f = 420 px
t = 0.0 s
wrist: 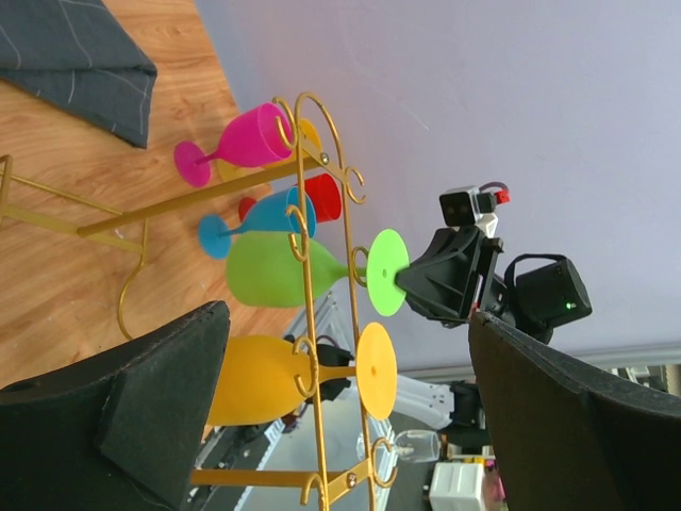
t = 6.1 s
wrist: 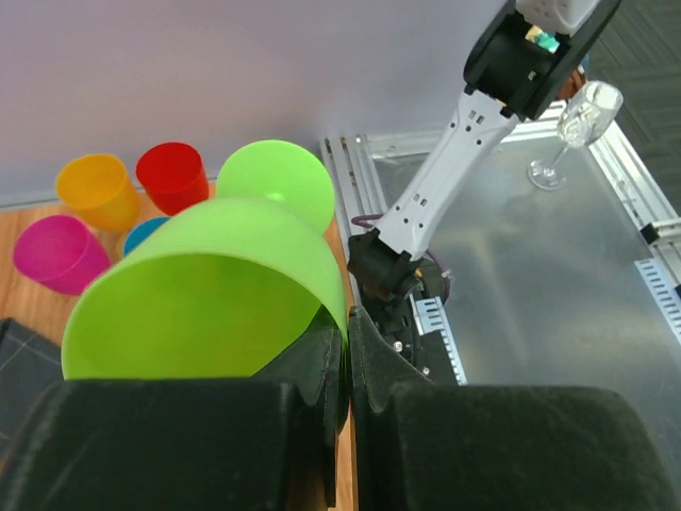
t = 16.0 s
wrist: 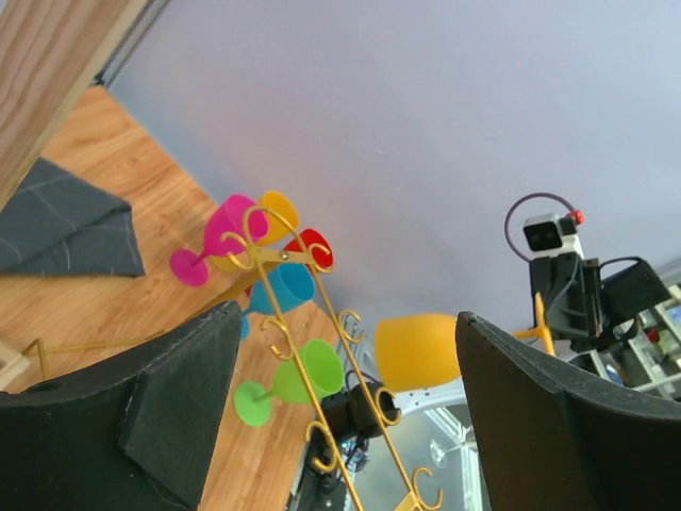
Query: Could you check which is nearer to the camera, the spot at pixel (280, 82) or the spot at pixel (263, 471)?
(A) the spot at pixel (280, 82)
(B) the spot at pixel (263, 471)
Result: B
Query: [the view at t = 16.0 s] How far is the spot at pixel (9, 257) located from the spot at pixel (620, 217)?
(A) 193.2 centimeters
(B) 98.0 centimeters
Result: B
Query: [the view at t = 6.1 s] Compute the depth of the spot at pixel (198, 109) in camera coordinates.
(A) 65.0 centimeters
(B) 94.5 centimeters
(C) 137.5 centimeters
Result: A
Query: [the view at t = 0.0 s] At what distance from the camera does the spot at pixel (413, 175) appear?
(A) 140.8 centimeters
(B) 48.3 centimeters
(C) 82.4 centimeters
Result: C
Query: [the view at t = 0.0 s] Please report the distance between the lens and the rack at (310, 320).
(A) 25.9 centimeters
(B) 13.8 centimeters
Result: A
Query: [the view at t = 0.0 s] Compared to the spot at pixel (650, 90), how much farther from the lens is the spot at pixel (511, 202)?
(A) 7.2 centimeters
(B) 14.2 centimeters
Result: B
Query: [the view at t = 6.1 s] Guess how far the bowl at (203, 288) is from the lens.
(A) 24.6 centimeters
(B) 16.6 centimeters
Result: B
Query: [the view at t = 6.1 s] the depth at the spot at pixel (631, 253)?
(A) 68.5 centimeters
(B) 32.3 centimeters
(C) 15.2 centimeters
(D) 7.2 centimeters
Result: A
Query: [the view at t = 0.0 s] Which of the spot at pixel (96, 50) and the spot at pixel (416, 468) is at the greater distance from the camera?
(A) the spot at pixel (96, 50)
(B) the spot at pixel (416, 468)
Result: B
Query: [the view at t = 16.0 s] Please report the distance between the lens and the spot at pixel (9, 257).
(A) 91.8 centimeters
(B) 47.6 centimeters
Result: B
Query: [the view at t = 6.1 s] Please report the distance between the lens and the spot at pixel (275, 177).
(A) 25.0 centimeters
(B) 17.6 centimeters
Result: A
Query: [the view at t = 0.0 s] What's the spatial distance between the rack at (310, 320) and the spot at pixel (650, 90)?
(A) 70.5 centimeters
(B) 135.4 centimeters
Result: A
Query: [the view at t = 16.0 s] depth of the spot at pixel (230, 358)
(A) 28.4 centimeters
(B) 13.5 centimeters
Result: B
